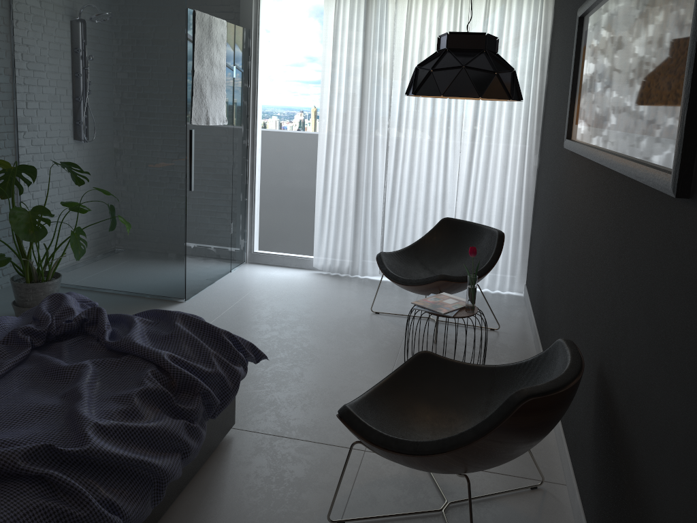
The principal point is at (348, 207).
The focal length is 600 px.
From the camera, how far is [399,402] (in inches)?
96.3

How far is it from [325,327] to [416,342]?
632 mm

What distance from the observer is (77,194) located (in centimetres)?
452

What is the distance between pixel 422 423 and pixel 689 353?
1.27m

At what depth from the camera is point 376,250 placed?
5270 millimetres

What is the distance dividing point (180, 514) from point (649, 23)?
7.58 feet

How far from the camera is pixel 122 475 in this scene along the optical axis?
171 centimetres

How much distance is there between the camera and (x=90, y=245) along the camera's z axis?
4568 millimetres

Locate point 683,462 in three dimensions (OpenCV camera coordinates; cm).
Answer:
(72, 54, 129)

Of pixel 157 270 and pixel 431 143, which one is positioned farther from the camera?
pixel 431 143

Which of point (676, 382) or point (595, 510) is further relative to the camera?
point (595, 510)

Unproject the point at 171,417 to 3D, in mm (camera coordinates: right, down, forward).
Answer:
(-581, 690, 1976)

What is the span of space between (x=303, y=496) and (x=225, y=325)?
187 cm

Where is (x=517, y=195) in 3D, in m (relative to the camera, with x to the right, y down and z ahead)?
(1.39, -0.10, 4.94)

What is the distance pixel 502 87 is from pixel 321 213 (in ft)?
8.82

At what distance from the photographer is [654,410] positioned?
1.50 metres

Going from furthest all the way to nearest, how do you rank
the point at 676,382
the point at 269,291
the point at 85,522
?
the point at 269,291
the point at 85,522
the point at 676,382

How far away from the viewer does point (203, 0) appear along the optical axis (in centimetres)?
538

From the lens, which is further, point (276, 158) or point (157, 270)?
point (276, 158)

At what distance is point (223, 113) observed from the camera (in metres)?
4.82

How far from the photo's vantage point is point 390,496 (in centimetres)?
236

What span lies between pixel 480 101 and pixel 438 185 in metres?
0.77

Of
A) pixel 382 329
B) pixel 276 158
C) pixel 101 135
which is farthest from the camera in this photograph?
pixel 276 158
